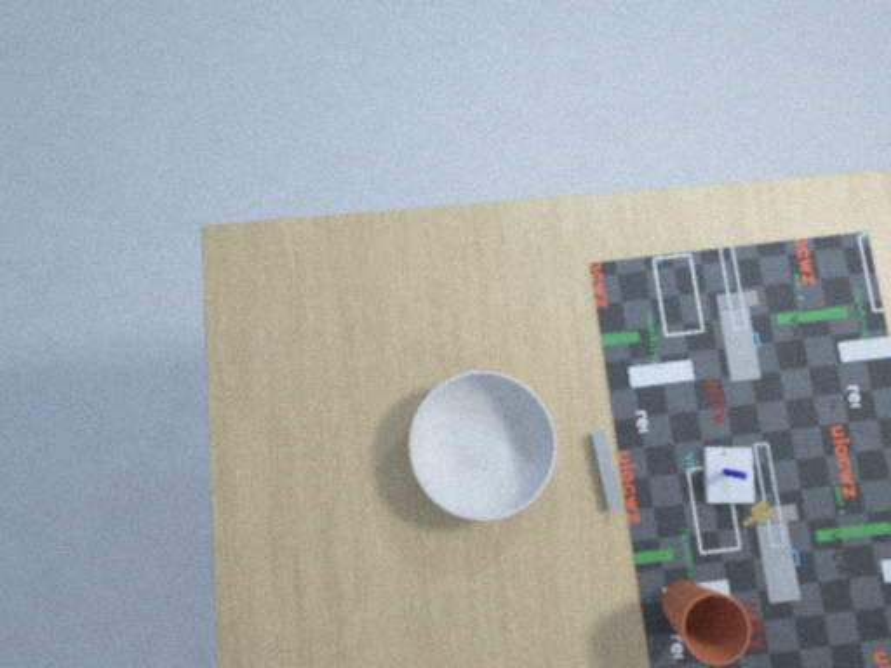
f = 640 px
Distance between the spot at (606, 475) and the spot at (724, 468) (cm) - 15 cm
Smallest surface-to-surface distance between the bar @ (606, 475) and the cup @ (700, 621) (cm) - 11 cm
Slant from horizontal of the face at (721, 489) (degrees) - 0 degrees
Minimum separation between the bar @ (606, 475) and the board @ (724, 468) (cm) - 11 cm
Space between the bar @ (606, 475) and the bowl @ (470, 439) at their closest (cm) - 6 cm
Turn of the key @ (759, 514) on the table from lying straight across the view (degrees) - 32 degrees
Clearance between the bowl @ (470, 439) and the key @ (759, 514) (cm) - 27 cm
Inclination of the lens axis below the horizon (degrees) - 83 degrees
